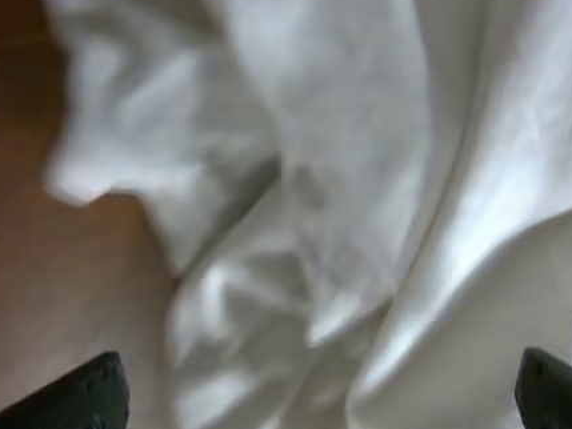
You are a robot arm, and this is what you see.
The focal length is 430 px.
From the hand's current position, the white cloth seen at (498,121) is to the right.
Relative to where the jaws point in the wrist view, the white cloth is 52 mm up.
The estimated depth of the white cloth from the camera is 88 mm.
